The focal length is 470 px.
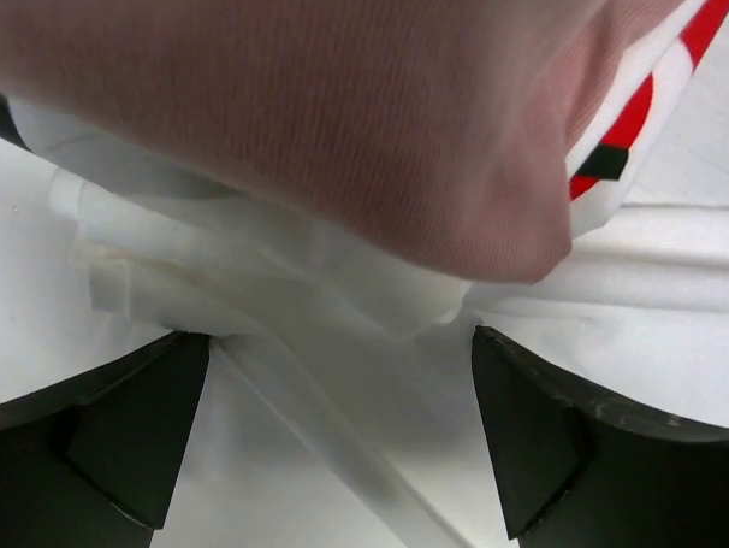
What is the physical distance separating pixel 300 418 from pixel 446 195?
0.372 ft

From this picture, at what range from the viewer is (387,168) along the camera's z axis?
0.063 meters

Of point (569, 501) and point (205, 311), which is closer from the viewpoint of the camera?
point (569, 501)

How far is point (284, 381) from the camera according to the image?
0.152m

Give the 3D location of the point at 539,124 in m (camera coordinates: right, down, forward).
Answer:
(0.025, -0.022, 0.069)

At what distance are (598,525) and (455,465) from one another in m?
0.097

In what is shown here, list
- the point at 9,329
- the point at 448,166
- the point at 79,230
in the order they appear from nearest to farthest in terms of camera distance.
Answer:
the point at 448,166 → the point at 79,230 → the point at 9,329

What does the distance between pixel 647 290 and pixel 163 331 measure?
0.150 meters

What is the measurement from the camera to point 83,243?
13.6 centimetres

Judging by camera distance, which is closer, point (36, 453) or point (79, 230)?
point (36, 453)

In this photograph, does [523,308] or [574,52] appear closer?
[574,52]

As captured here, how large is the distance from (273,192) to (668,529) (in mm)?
68

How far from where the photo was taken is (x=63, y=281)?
0.461 feet

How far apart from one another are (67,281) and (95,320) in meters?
0.015

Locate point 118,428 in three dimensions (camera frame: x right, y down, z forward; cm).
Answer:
(-5.0, 3.1, 9.4)

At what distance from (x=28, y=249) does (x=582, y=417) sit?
152 millimetres

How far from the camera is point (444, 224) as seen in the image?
68 mm

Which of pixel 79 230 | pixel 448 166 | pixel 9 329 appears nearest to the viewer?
pixel 448 166

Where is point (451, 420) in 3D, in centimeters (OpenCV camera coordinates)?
(2.9, 4.9, 15.9)

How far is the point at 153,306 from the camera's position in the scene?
13.7 centimetres

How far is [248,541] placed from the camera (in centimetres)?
17.3

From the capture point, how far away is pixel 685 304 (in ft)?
0.484

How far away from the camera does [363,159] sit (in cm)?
6.2
